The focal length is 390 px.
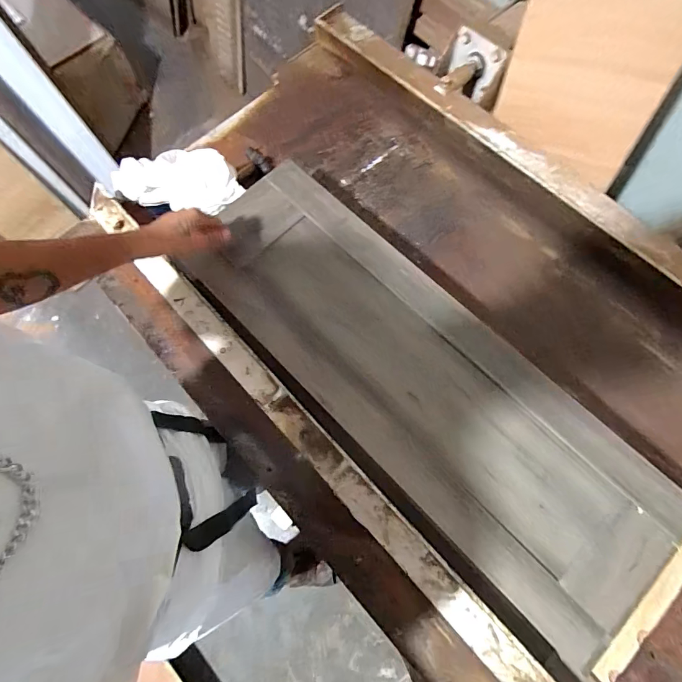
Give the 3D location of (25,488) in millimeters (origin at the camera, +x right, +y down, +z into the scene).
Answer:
(-177, 83, 220)

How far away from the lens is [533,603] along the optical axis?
1.704 ft

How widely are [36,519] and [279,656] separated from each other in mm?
1436

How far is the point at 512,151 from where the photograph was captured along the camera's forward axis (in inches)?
32.17

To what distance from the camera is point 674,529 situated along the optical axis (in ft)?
1.780

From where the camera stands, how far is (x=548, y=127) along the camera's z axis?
0.904 m

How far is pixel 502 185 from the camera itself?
0.817 m

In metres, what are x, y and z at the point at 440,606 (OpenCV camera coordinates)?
(0.149, 0.396, 0.585)

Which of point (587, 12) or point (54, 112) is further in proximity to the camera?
point (54, 112)

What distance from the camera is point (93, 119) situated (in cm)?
186.7

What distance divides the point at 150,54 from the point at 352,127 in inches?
82.31

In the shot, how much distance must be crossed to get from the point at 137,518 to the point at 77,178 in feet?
5.392

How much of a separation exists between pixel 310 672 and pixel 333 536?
1.019m

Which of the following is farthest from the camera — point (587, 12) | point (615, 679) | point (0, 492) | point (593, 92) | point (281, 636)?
point (281, 636)

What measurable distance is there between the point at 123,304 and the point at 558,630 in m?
0.886

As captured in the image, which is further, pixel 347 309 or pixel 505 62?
pixel 505 62

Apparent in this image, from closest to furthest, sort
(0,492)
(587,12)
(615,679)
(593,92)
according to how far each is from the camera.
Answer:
(0,492) < (615,679) < (587,12) < (593,92)

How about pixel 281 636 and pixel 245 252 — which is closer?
pixel 245 252

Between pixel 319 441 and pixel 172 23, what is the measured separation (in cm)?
260.3

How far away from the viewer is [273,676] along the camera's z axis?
4.199 feet

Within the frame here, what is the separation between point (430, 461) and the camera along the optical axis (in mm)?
578

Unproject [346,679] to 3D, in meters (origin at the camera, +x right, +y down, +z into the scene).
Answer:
(0.017, 1.112, 1.287)

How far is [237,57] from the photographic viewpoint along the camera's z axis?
2002mm
